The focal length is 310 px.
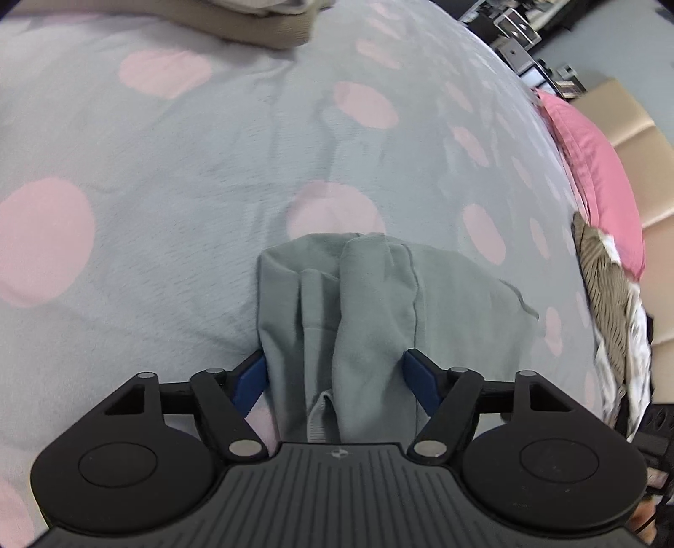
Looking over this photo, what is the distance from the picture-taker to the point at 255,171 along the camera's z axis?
0.573 ft

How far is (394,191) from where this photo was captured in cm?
23.3

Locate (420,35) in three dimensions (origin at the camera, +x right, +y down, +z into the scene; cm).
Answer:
(17.4, -52.3, 49.7)

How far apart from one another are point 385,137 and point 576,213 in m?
0.655

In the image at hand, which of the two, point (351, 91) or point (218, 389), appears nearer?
point (218, 389)

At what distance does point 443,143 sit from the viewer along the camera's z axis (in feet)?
1.038

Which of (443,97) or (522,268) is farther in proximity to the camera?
(443,97)

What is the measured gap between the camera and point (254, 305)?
5.94 inches

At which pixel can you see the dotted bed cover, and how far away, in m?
(168, 168), 0.147 m

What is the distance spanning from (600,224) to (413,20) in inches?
30.40

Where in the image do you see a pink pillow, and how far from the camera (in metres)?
(590,168), 0.743 metres

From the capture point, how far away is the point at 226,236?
6.09 inches

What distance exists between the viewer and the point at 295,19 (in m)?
0.190

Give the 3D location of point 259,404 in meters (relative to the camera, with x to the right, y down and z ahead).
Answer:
(-0.037, 0.057, 0.135)

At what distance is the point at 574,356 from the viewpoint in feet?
1.174

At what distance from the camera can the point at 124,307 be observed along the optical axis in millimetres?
119

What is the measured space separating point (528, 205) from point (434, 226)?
28.7 cm

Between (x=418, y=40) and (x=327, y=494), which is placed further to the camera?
(x=418, y=40)

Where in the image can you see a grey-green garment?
(379, 295)

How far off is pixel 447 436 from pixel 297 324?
0.097 meters
